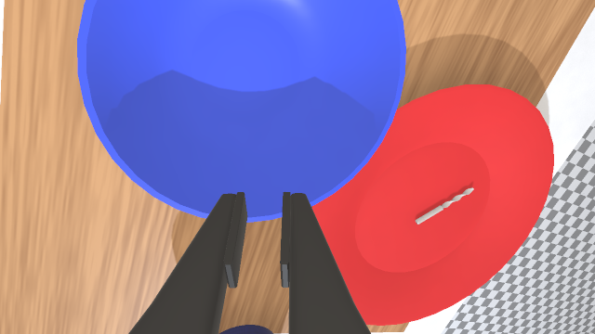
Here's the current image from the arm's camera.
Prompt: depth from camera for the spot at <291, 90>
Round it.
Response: 20 cm.

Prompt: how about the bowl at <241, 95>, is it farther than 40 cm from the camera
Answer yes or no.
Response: No.

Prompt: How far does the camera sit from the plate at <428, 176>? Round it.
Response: 26 cm.

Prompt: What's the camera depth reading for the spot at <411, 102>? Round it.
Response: 21 cm.

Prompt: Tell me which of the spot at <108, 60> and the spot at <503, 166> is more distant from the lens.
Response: The spot at <503, 166>.

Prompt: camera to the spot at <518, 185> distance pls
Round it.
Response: 28 cm.

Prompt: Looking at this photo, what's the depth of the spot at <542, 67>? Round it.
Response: 25 cm.

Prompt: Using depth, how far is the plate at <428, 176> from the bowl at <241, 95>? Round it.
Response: 15 cm.

